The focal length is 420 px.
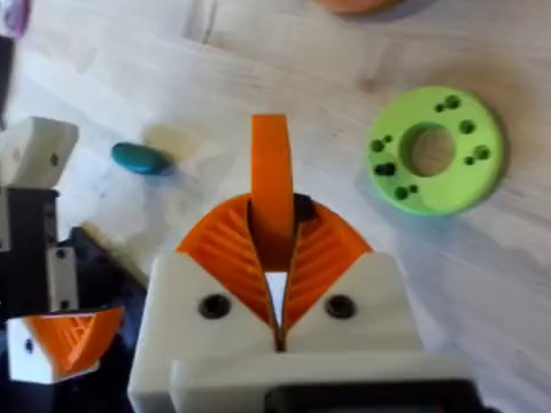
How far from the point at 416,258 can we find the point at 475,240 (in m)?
0.043

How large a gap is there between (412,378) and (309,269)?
6.6 cm

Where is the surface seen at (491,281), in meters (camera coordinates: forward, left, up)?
(0.284, -0.145, -0.050)

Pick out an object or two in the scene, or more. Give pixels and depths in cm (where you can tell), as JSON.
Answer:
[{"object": "wedge", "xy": [268, 172]}, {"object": "holder", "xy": [388, 124], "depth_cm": 31.1}, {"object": "teal vegetable", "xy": [140, 158], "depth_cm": 46.1}]

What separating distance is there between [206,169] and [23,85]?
49.3cm

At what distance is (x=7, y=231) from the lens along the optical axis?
1.013ft

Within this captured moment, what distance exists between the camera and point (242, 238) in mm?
174

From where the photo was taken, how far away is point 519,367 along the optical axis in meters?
0.270

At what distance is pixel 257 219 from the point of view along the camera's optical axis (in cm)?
18.5

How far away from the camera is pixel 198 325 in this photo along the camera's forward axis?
0.441ft

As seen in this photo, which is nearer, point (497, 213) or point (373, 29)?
point (497, 213)

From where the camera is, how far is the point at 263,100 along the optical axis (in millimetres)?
412

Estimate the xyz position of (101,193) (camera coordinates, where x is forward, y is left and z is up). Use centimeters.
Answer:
(55.3, 23.1, 1.8)

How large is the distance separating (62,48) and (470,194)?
64.5 centimetres

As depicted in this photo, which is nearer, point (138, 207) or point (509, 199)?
point (509, 199)

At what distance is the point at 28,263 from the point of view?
0.317 m

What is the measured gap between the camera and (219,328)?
0.437 ft

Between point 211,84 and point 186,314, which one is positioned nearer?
point 186,314
